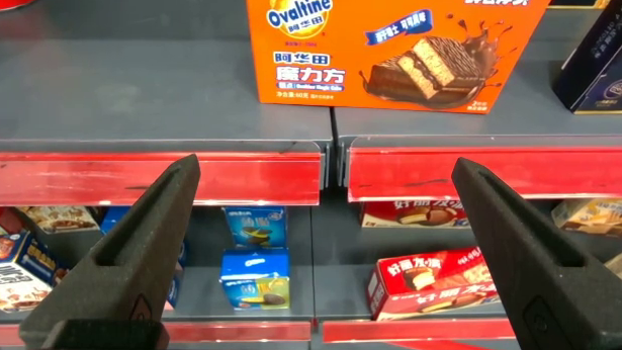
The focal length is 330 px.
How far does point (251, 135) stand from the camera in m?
0.234

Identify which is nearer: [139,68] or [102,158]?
[102,158]

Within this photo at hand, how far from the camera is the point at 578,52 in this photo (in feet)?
0.798

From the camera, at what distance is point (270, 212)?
48.9cm

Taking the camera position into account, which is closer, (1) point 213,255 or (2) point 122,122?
(2) point 122,122

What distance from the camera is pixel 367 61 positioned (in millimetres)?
220

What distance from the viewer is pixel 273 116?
0.808ft

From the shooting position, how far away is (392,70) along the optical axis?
0.734 feet

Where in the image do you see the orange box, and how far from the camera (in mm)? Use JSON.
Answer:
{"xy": [393, 46], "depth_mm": 211}

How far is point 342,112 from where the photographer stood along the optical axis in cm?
24.7

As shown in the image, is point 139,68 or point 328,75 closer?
point 328,75

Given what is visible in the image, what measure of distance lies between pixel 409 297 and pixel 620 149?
12.36 inches

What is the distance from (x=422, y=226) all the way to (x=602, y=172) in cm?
38.6

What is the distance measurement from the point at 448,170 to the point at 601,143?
0.365 feet

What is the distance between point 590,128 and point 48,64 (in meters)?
0.443

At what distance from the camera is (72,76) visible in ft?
0.910

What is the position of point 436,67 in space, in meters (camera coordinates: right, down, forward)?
(0.083, -0.072, 0.220)

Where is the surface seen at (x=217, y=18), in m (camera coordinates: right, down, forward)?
(-0.095, -0.161, 0.337)
